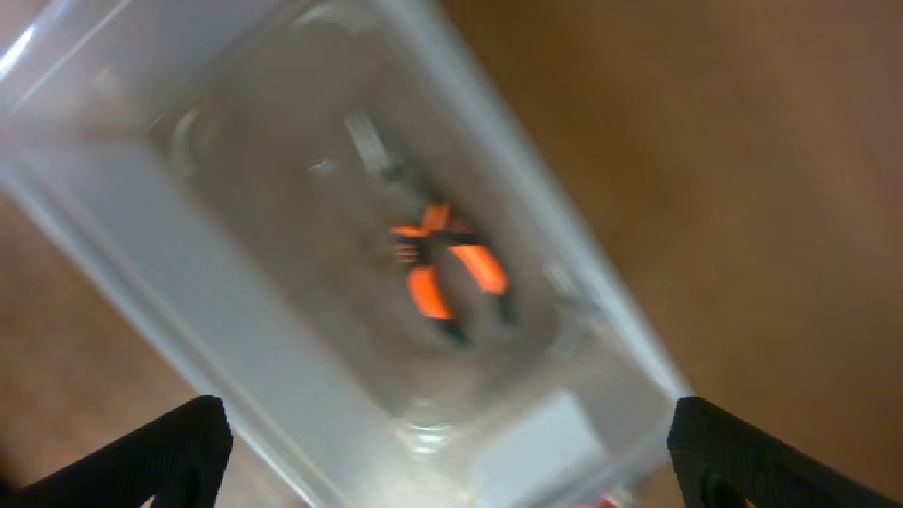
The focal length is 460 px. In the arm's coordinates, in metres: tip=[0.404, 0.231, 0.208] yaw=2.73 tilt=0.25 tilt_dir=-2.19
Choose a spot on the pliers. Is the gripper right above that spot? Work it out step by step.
Pliers: at (433, 223)
Spot straight below the gripper: (432, 243)
Error right in the image ≈ 0.002 m
Error up in the image ≈ 0.014 m
Image right, in the arm's axes = (cos(yaw), sin(yaw)) = (cos(2.73), sin(2.73)) = (-0.916, 0.400)
Image up, in the arm's axes = (-sin(yaw), cos(yaw)) = (-0.400, -0.916)
Move = error right * image right + error up * image up = 0.002 * (-0.916, 0.400) + 0.014 * (-0.400, -0.916) = (-0.007, -0.012) m
Goal = tip + move = (0.404, 0.231) + (-0.007, -0.012) = (0.397, 0.219) m
Length of the move = sqrt((-0.007)^2 + (-0.012)^2) = 0.014 m
Lined up (within 0.02 m)? 0.014 < 0.02, so yes
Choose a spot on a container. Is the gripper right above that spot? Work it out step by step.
Container: at (186, 168)
Spot straight below the gripper: (432, 243)
Error right in the image ≈ -0.160 m
Error up in the image ≈ 0.049 m
Image right, in the arm's axes = (cos(yaw), sin(yaw)) = (cos(2.73), sin(2.73)) = (-0.916, 0.400)
Image up, in the arm's axes = (-sin(yaw), cos(yaw)) = (-0.400, -0.916)
Move = error right * image right + error up * image up = -0.160 * (-0.916, 0.400) + 0.049 * (-0.400, -0.916) = (0.127, -0.109) m
Goal = tip + move = (0.404, 0.231) + (0.127, -0.109) = (0.531, 0.122) m
Length of the move = sqrt(0.127^2 + (-0.109)^2) = 0.167 m
Lined up (within 0.02 m)? 0.167 >= 0.02, so no
